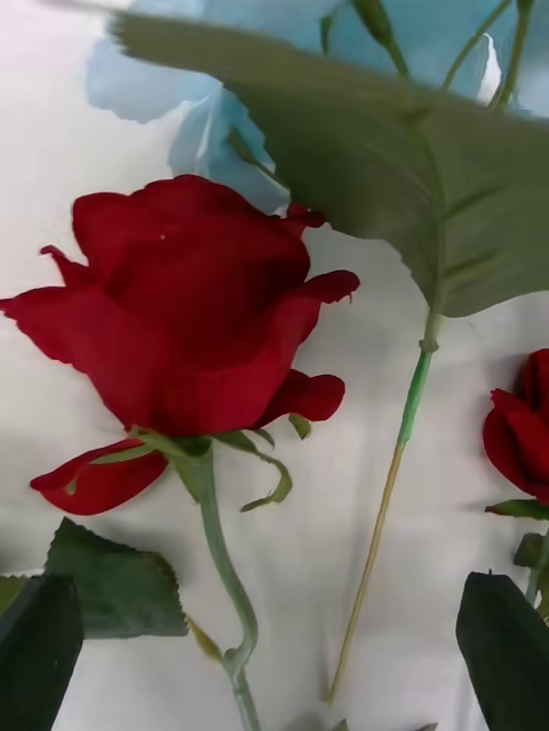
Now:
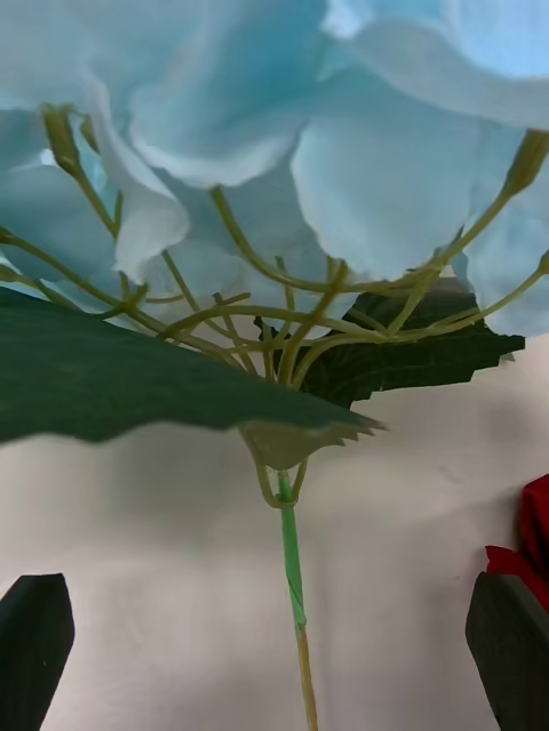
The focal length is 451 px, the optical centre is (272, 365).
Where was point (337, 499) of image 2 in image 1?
[391, 330]
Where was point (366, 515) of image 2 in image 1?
[409, 348]
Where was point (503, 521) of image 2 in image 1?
[505, 378]
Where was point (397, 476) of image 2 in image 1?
[440, 324]
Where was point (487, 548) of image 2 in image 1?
[495, 391]
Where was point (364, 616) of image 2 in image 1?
[389, 424]
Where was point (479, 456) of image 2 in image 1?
[503, 324]
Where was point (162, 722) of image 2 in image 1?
[226, 468]
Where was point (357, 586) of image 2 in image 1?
[389, 401]
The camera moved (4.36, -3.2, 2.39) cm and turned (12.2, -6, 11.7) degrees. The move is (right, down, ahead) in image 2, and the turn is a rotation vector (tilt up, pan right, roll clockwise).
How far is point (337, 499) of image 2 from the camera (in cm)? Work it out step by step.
In image 1: (391, 330)
Lens distortion: small
With the camera's turn undone = (391, 330) rotated by (-12.2, 6, -11.7) degrees = (443, 397)
Disparity in x = 443 - 337 = 106 px
Pixels from centre = 443 - 272 = 171 px
Depth = (focal length * move right - pixels from centre * move ahead) / disparity = (451 * 4.36 - 171 * 2.39) / 106 = (1966.36 - 408.69) / 106 = 1557.67 / 106 = 14.7 cm
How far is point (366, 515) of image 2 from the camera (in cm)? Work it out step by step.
In image 1: (409, 348)
Lens distortion: small
With the camera's turn undone = (409, 348) rotated by (-12.2, 6, -11.7) degrees = (467, 411)
Disparity in y = 411 - 515 = -104 px
Pixels from centre = 411 - 365 = 46 px
Depth = (focal length * move down - pixels from centre * move ahead) / disparity = (451 * (-3.2) - 46 * 2.39) / (-104) = (-1443.2 - 109.94) / (-104) = -1553.14 / (-104) = 14.9 cm
